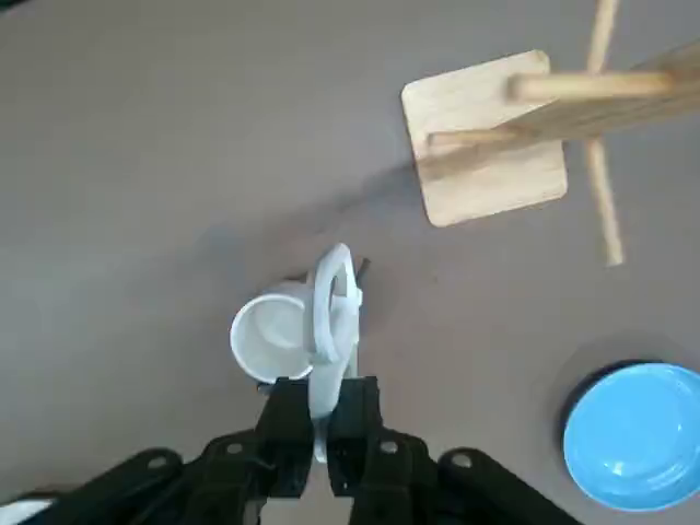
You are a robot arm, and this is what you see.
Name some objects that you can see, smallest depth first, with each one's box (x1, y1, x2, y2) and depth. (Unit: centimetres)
wooden mug rack: [402, 0, 700, 266]; 47.1 cm
blue bowl: [563, 363, 700, 512]; 53.4 cm

